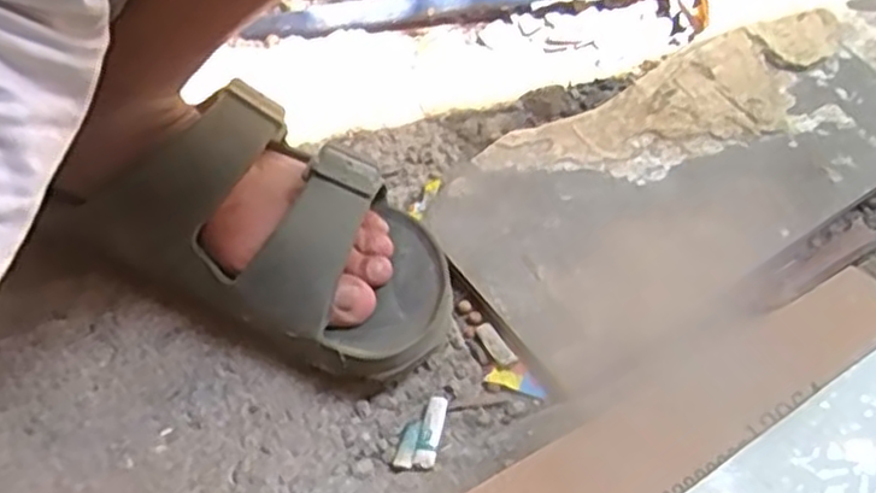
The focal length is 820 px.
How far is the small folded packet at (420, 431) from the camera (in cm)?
42.8
